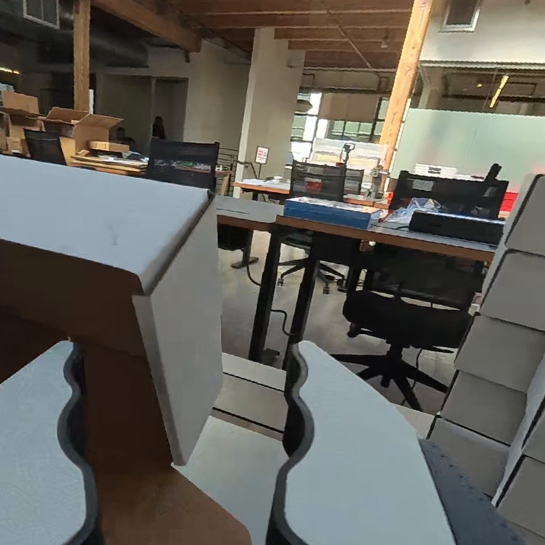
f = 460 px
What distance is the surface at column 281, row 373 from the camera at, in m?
0.633 m
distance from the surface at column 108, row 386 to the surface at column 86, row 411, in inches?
0.7 in
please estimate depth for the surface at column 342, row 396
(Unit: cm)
10.3 cm
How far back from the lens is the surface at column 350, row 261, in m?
1.762 m
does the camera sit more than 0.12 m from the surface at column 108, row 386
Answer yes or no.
yes
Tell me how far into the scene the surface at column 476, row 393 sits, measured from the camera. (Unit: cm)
44.5 cm
